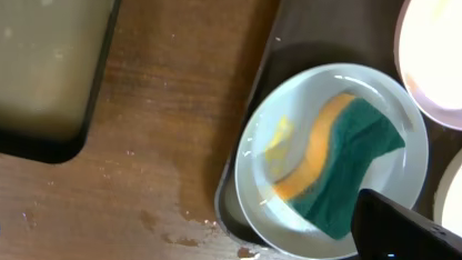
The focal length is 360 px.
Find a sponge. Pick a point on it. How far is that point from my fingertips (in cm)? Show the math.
Where the fingertips would meet: pixel (174, 212), depth ≈ 9.5 cm
Sponge: pixel (355, 135), depth ≈ 31.4 cm
Forward = object depth - fingertip depth = 31.4 - 9.5 = 21.9 cm
Right of the fingertips ≈ 15.7 cm
Down from the fingertips ≈ 1.1 cm
Distance = sqrt(forward^2 + right^2 + down^2) = sqrt(21.9^2 + 15.7^2 + 1.1^2) = 27.0 cm
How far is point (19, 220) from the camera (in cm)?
32.1
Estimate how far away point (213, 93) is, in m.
0.327
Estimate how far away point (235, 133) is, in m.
0.335
